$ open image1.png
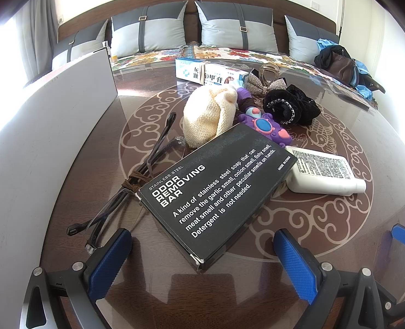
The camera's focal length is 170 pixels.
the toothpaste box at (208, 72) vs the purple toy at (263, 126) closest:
the purple toy
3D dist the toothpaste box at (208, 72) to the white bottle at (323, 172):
0.226 m
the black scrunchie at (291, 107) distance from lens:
0.160 m
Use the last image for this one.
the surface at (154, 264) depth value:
0.096 m
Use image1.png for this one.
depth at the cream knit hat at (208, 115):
0.130 m
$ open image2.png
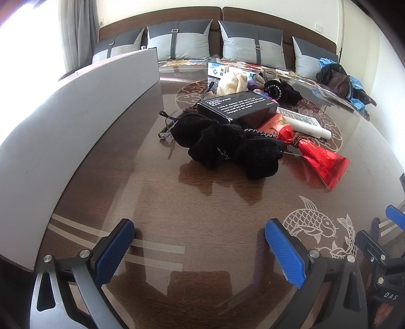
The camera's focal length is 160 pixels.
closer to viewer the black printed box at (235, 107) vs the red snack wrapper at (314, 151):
the red snack wrapper
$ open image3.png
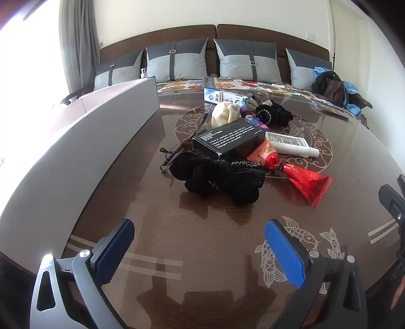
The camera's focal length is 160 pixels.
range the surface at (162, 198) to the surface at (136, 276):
0.098 m
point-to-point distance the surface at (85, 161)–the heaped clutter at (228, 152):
0.195 m
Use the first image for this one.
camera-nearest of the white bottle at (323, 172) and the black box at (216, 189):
the black box
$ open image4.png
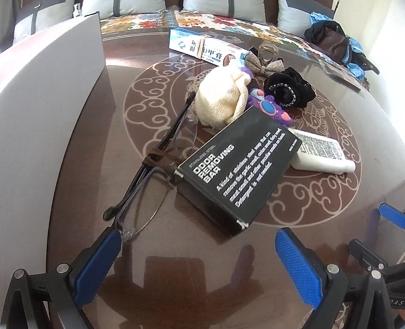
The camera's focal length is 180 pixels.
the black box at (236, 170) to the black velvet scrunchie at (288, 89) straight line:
0.145 m
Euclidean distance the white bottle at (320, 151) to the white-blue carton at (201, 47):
0.234 m
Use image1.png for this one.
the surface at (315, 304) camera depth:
0.036 m
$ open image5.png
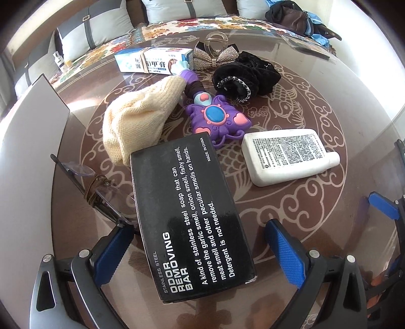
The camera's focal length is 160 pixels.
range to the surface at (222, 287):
0.068 m
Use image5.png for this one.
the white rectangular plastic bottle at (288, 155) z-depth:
0.117 m
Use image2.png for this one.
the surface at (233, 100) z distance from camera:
0.183 m
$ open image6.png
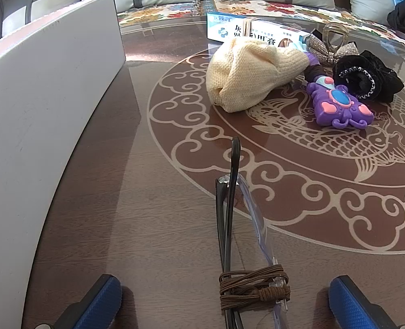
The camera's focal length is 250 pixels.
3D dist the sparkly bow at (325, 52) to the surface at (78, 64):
0.267 m
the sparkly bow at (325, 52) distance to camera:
0.257 m
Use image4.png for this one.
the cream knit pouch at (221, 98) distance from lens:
0.149 m
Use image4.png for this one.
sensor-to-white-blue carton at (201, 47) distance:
0.255 m
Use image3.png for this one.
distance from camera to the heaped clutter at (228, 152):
0.191 m
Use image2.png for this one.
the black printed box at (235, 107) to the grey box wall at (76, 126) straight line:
0.197 m
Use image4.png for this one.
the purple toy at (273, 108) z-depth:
0.192 m
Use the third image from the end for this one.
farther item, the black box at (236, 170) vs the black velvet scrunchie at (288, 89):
the black velvet scrunchie
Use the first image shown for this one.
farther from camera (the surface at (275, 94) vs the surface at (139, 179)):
the surface at (275, 94)
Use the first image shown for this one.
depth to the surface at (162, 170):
0.149 m
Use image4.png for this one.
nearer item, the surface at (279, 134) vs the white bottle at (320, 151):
the surface at (279, 134)
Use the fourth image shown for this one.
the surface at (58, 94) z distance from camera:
0.123 m
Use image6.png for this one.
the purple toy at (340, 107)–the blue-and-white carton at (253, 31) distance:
0.167 m
